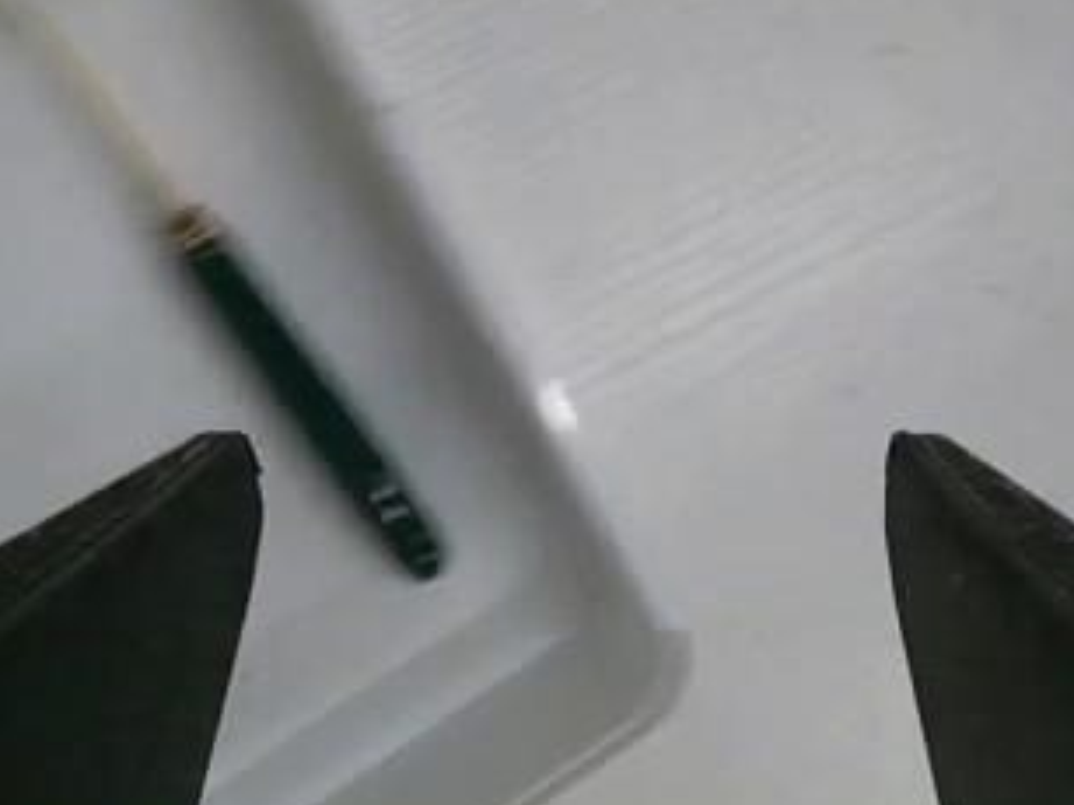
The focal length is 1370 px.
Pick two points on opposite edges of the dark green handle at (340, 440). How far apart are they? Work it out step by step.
Real span ≈ 8.7 cm
Edge pixels: (177, 213), (435, 571)
Span in the image = √((435 - 177)² + (571 - 213)²) = 441 px
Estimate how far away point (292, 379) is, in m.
0.253
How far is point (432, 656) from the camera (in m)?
0.291
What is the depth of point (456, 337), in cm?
27.4
